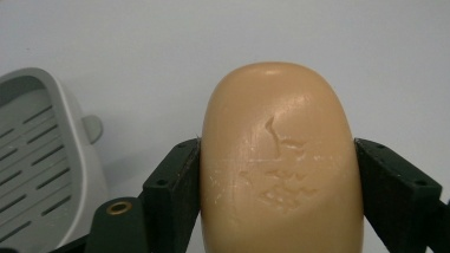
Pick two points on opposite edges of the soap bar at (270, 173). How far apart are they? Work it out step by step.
True span ≈ 5.3 cm
Opposite edges: (201, 173), (358, 173)
Span in the image = 358 - 201 = 157 px
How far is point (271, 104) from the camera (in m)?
0.09
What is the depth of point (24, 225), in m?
0.13
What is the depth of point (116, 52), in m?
0.24
